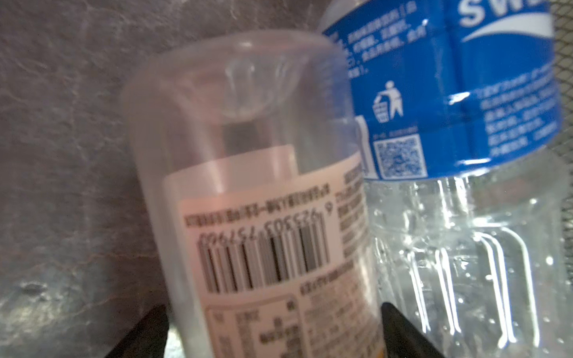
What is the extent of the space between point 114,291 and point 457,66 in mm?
119

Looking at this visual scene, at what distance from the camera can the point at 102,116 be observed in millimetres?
84

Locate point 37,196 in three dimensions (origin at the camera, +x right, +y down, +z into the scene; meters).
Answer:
(-0.078, 0.005, 0.079)

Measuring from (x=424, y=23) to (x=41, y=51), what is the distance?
0.107 metres

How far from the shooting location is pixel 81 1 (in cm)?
7.8

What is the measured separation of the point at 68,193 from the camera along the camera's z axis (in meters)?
0.083

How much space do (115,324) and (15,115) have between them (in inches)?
2.80

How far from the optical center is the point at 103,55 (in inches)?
3.23

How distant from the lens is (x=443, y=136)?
0.067 metres

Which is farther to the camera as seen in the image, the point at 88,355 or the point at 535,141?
the point at 88,355

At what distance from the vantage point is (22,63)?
0.244 feet

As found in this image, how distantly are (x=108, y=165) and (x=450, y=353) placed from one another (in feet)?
0.451

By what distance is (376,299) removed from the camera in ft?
0.237

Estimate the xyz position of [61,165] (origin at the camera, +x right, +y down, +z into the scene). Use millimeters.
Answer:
(-72, -4, 81)

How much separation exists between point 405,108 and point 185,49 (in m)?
0.072

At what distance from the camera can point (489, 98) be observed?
6.3 centimetres

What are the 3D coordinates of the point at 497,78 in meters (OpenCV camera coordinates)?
(0.048, -0.022, 0.062)

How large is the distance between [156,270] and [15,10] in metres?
0.087

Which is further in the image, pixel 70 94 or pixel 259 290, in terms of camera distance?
pixel 70 94

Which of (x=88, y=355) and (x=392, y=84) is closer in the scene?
(x=392, y=84)

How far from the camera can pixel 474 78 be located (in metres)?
0.062
